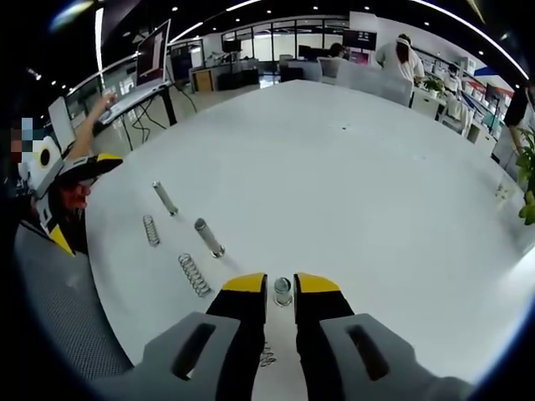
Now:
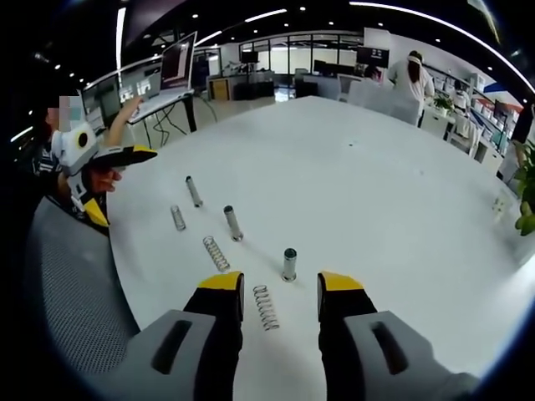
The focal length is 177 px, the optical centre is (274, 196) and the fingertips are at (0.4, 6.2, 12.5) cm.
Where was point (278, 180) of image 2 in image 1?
[263, 175]
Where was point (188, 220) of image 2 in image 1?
[163, 232]
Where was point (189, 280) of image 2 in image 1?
[168, 306]
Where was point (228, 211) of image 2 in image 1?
[200, 226]
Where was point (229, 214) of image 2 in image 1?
[202, 229]
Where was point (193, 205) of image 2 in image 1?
[168, 213]
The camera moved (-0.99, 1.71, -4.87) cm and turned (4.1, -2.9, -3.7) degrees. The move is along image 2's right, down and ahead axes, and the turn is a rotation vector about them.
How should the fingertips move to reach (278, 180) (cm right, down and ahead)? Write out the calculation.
Match in image 1: (263, 175)
Lens distortion: small
Without the rotation = (263, 175) rotated by (-4.1, 2.9, 3.7) degrees = (273, 187)
Shift in y = 187 - 180 = 7 px, too small to triangulate
Estimated depth ≈ 33.4 cm
Right of the camera ≈ 0.9 cm
Down from the camera ≈ -3.2 cm
Offset = (right, down, depth) - fingertips = (0.9, -3.2, 33.4) - (0.4, 6.2, 12.5) = (0.5, -9.4, 20.9) cm
Would closing now pinch that exact spot? no
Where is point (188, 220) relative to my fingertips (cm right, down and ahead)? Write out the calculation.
Match in image 1: (163, 232)
Lens distortion: too large to triangulate
Estimated depth ≈ 26.4 cm
Right of the camera ≈ -14.0 cm
Down from the camera ≈ 3.8 cm
Offset = (right, down, depth) - fingertips = (-14.0, 3.8, 26.4) - (0.4, 6.2, 12.5) = (-14.4, -2.4, 13.9) cm
Would closing now pinch that exact spot? no
